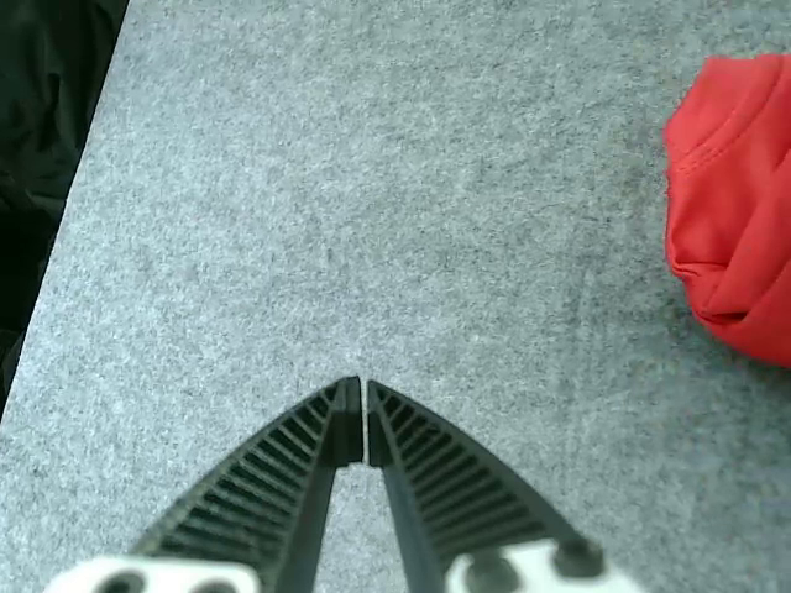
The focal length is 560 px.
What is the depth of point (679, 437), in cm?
22.4
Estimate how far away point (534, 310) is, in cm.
25.8
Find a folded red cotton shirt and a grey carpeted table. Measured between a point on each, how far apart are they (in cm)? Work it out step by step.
Folded red cotton shirt: at (729, 234), depth ≈ 20.6 cm
Grey carpeted table: at (370, 184), depth ≈ 31.1 cm
Difference in the image plane ≈ 14.2 cm
Depth difference = 31.1 − 20.6 = 10.5 cm
Straight-line distance = √(difference in the image plane² + depth difference²) = √(14.2² + 10.5²) = 17.7 cm
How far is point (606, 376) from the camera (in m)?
0.240
